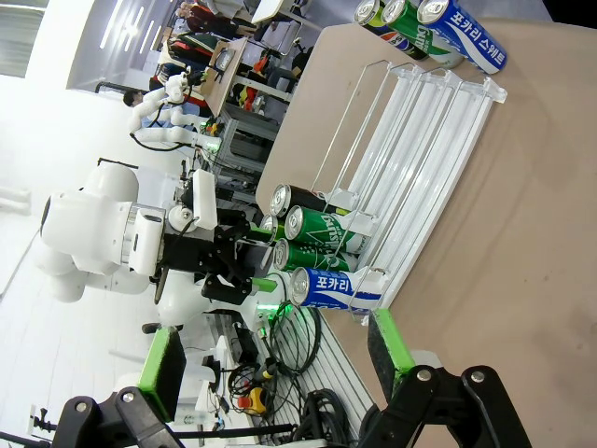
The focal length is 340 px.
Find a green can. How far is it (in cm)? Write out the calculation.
Position in the image: (318, 229)
Edge pixels: (322, 247), (330, 215)
Size in the image = √((330 − 322)² + (247 − 215)²) = 33 px
Physical size ≈ 5.0 cm
Depth = focal length × physical size / size in the image = 340 × 5.0 / 33 = 51.5 cm
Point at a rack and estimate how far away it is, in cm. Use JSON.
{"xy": [434, 112], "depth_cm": 46.5}
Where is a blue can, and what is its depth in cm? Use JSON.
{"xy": [442, 16], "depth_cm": 30.7}
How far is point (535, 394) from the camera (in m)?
0.262
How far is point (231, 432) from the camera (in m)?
0.708
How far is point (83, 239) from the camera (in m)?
0.373
